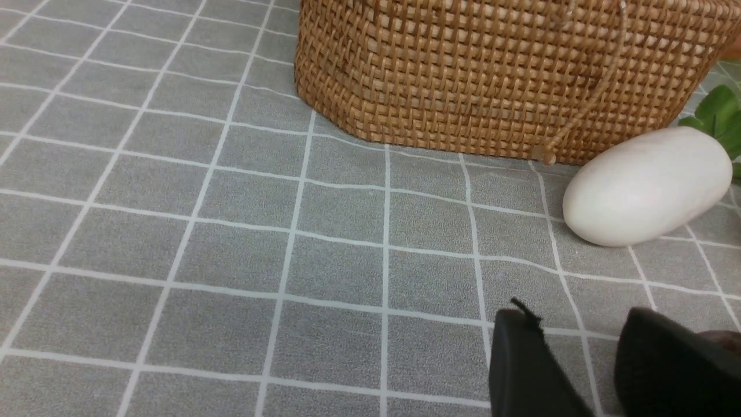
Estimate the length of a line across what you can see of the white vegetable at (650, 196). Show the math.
True size ~ 5.6 cm
Edges: (623, 142), (668, 232)
Apparent size = sqrt((668 - 623)**2 + (232 - 142)**2) = 101 px
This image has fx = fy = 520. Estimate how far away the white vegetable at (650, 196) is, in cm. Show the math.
Distance = focal length * true size / apparent size = 520 * 5.6 / 101 = 28.8 cm
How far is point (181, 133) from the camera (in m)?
0.298
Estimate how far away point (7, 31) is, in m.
0.333
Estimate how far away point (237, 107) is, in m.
0.324
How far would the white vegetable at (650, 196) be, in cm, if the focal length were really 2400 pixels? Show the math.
Distance = focal length * true size / apparent size = 2400 * 5.6 / 101 = 133.1 cm
